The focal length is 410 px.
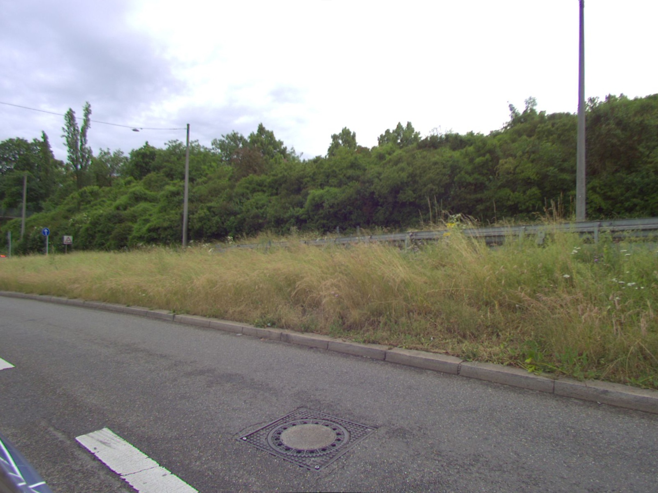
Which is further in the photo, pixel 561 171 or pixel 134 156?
pixel 134 156

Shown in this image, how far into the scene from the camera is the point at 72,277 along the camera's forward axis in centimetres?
1359

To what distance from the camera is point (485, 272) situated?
20.1 ft

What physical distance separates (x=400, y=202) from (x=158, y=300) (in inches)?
713

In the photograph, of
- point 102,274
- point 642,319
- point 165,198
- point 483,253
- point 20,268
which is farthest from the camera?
point 165,198

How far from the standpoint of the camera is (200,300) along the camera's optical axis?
30.2ft

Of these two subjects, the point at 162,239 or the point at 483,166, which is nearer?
the point at 483,166

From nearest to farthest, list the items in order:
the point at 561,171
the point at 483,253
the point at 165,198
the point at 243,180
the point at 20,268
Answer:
the point at 483,253
the point at 20,268
the point at 561,171
the point at 243,180
the point at 165,198

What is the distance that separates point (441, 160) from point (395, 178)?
173 inches

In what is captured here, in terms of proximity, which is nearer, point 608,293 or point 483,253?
point 608,293

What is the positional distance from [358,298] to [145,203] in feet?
156

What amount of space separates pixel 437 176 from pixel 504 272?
19.9m

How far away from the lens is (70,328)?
8216mm

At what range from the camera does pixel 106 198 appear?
54.6 meters

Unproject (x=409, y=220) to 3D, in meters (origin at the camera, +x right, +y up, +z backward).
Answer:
(5.13, 1.62, -26.23)

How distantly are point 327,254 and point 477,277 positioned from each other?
3140 millimetres

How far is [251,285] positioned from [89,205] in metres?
53.9

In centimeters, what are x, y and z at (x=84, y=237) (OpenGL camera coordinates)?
(-2760, 99, -4636)

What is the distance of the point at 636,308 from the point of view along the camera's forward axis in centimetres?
489

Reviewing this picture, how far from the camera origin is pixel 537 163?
21.7 metres

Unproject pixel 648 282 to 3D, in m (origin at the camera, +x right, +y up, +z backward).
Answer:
(4.11, -0.45, -5.27)

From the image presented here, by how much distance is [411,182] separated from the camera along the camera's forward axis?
26018 millimetres

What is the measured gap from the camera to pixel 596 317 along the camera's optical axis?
420cm
